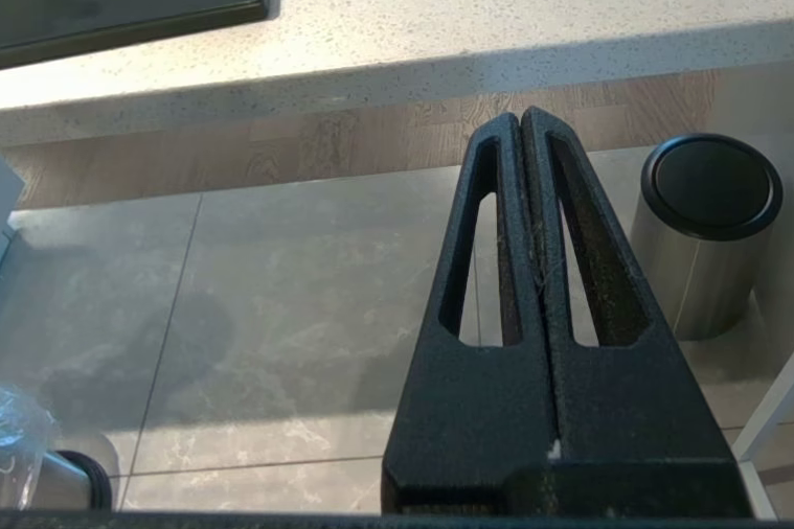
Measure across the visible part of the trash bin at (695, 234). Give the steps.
Real size ≈ 18.3 cm
Endpoints: (635, 215), (760, 256)
Size in the image = √((760 - 635)² + (256 - 215)²) = 132 px
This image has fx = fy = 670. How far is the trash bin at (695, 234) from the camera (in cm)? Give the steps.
Depth = focal length × real size / size in the image = 670 × 18.3 / 132 = 92.9 cm
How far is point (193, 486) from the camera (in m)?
1.038
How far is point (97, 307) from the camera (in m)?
1.255
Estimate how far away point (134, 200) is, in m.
1.416
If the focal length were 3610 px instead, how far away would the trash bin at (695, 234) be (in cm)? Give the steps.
Depth = focal length × real size / size in the image = 3610 × 18.3 / 132 = 500.5 cm
